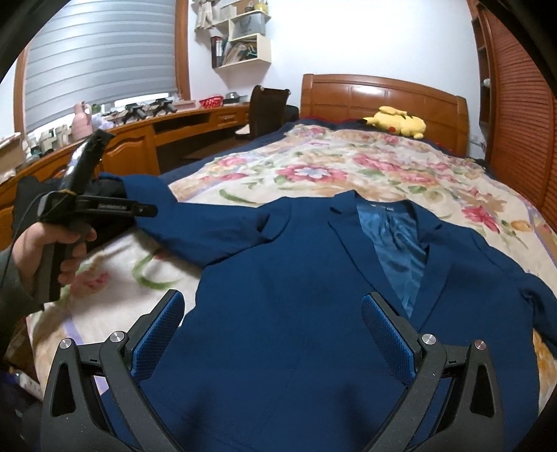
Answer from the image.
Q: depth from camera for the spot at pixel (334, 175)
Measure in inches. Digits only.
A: 23.6
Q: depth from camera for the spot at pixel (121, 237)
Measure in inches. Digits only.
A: 14.2
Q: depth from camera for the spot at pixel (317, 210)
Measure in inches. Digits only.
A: 15.0
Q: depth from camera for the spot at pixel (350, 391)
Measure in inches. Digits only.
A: 4.9
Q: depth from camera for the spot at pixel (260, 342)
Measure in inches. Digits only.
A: 6.6
